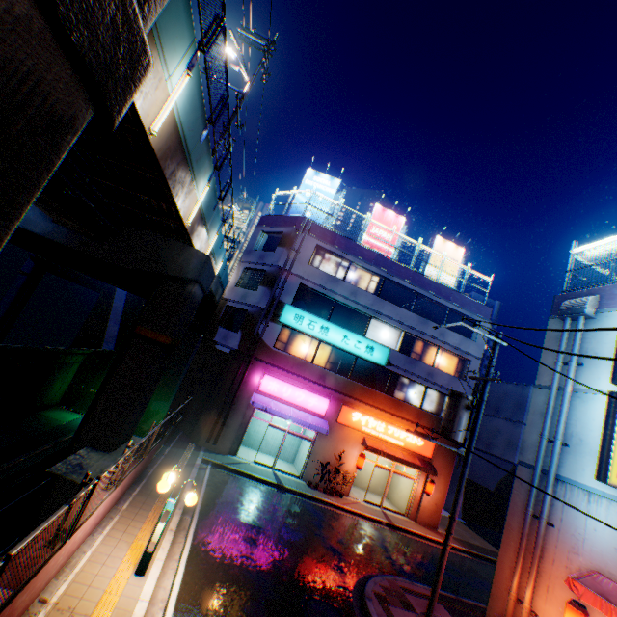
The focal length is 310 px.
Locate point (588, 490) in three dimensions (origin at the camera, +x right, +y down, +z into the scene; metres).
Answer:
(8.44, 5.48, 9.30)

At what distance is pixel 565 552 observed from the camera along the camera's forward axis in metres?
9.20

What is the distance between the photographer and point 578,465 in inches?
386

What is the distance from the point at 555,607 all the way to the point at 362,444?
37.7ft

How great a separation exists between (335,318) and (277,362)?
16.7 feet

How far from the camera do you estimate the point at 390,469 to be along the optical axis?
66.8 ft

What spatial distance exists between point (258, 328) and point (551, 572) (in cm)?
1581

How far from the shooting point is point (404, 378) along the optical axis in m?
21.7

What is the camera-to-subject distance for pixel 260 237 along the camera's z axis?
2261 cm

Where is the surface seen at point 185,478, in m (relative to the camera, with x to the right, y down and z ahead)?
(-5.16, 7.14, 12.95)

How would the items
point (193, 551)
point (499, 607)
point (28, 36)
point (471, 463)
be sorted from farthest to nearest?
point (471, 463) → point (499, 607) → point (193, 551) → point (28, 36)

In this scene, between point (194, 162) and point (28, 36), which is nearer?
point (28, 36)

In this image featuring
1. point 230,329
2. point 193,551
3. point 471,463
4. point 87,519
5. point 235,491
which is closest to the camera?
point 87,519

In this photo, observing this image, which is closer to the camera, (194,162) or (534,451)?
(194,162)

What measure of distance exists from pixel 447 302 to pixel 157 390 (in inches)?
1811

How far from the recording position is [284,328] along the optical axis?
20438 millimetres

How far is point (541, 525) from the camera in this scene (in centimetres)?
977

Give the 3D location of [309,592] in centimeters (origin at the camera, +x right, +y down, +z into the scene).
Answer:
(4, 861, 935)

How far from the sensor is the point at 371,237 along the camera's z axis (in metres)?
24.2

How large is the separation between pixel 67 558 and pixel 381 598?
30.5 feet

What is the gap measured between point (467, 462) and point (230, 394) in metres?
12.8

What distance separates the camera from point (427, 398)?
71.8 ft

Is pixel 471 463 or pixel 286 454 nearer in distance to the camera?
pixel 286 454
